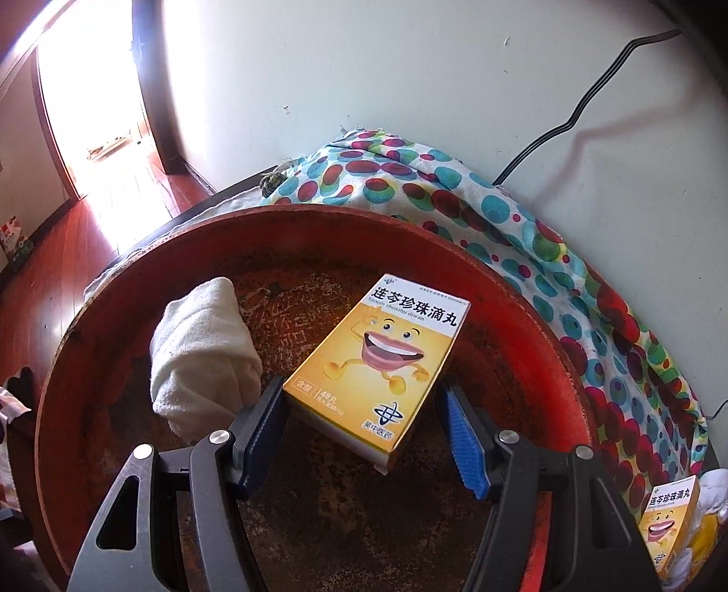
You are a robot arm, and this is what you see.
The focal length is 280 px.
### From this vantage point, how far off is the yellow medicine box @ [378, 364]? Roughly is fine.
11cm.

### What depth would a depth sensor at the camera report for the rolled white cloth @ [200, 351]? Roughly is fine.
10cm.

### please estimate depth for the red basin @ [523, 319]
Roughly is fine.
14cm.

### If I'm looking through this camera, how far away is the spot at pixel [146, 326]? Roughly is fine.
15cm.

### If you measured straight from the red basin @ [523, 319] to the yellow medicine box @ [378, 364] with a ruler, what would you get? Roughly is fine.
9cm.

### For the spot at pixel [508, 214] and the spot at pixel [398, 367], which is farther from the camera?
The spot at pixel [508, 214].

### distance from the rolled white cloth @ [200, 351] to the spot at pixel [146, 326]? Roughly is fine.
10cm.

